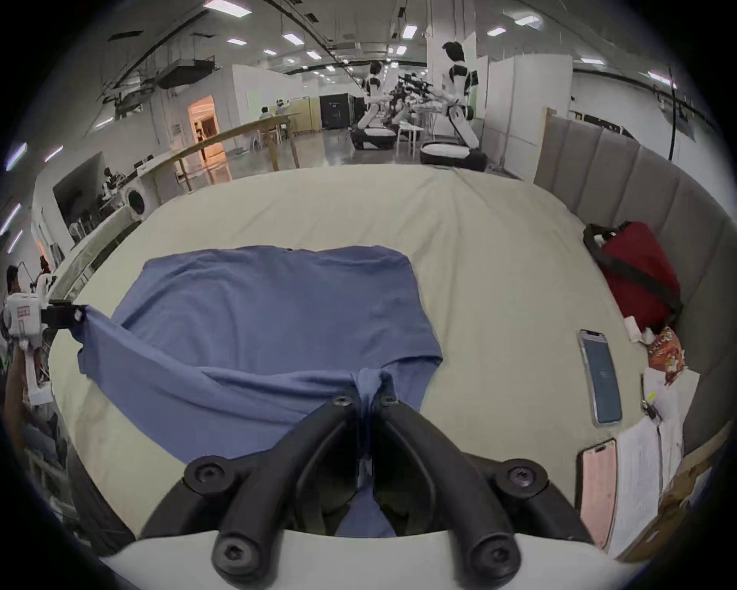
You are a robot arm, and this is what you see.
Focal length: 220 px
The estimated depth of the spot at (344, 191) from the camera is 55.7 centimetres.
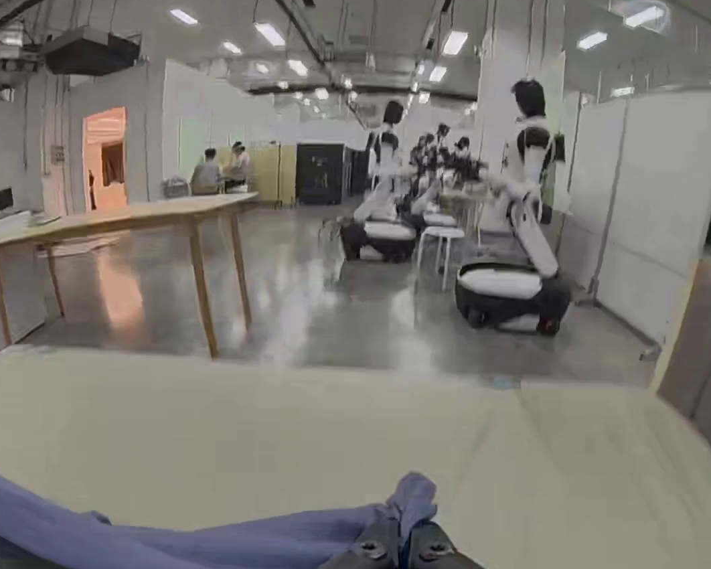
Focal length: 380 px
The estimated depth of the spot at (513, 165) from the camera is 204.2 centimetres.
